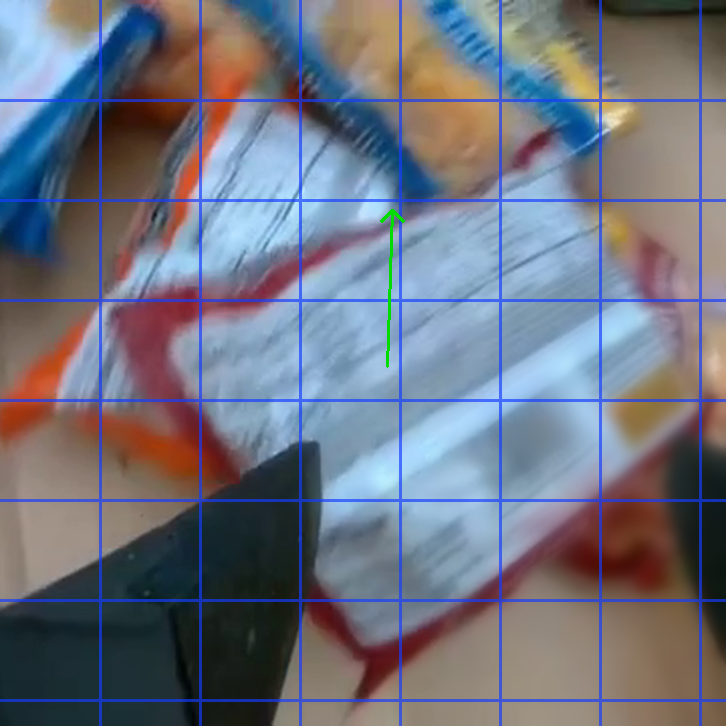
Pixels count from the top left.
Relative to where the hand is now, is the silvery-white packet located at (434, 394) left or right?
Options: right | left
left
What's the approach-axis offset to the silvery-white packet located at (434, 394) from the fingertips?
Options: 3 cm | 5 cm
5 cm
